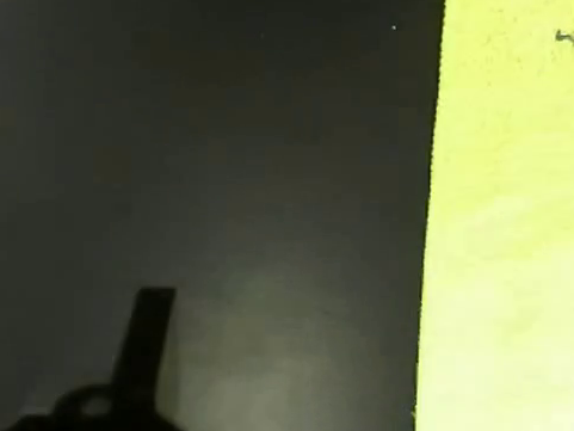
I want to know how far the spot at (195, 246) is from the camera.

0.394 m

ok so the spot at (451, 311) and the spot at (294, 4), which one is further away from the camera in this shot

the spot at (451, 311)

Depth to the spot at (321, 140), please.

0.369 m

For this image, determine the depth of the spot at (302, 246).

0.393 m

